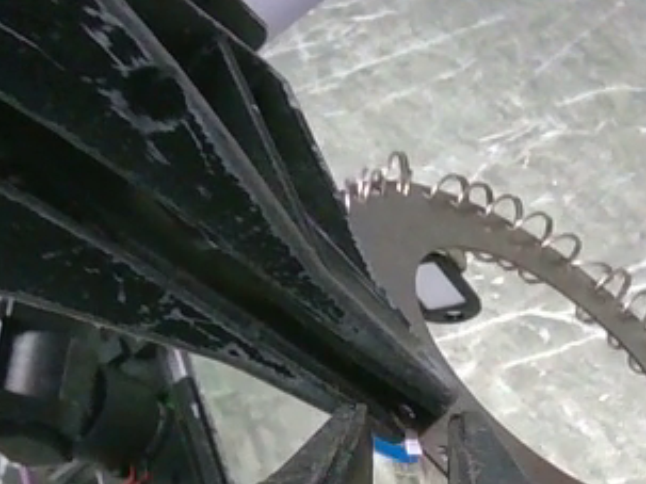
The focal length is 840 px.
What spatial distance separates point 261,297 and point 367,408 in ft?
0.099

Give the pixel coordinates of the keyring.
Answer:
(619,327)

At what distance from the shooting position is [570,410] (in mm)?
444

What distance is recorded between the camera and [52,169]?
12.9cm

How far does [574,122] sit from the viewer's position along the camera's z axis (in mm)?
528

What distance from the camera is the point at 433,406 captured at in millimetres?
154

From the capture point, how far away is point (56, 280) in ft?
0.427

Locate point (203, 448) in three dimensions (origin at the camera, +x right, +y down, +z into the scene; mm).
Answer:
(-77, 135, 550)

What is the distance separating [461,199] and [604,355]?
240 millimetres

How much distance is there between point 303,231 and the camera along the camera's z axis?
147mm

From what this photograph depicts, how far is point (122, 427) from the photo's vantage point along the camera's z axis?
1.757ft

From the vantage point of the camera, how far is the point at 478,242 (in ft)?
0.807

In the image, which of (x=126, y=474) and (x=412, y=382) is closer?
(x=412, y=382)

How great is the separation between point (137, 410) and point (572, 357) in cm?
27.6

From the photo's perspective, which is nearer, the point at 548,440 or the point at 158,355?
the point at 548,440

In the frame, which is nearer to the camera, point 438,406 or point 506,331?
point 438,406

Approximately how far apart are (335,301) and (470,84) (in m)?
0.471

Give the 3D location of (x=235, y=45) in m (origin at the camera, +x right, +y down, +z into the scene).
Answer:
(-0.016, -0.036, 0.164)
